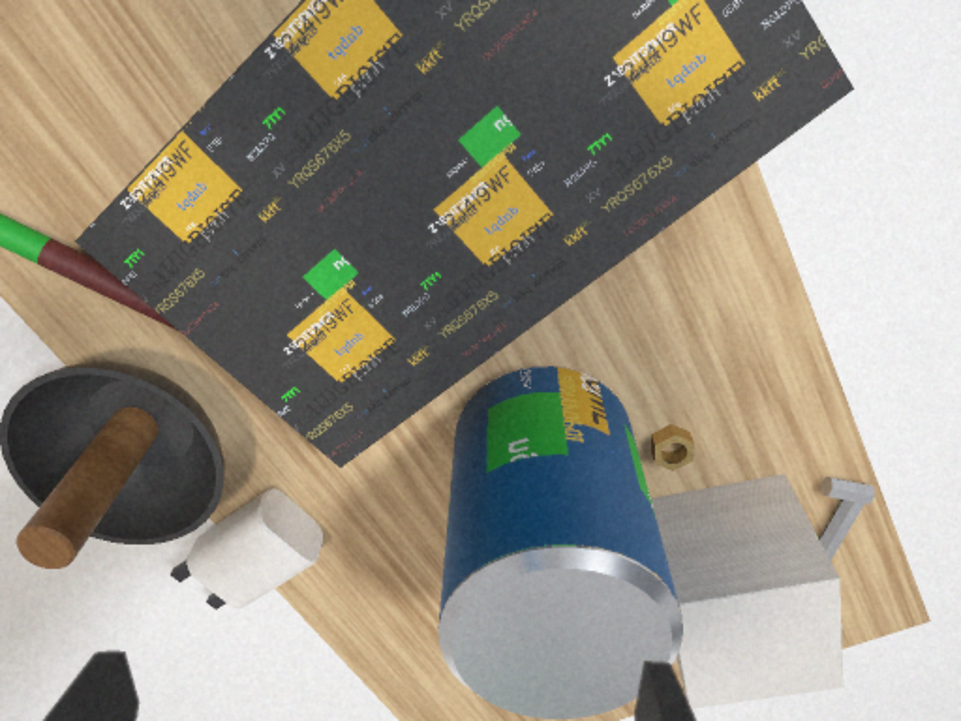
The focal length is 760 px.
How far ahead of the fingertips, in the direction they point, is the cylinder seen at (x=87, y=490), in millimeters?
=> 147
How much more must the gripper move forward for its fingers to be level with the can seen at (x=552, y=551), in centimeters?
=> 9.3
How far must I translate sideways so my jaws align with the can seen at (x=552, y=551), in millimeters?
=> 32 right
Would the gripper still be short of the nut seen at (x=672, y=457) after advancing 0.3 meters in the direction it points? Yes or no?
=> no
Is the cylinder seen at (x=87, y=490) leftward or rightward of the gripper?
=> left
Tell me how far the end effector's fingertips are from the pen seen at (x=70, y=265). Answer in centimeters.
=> 23.7
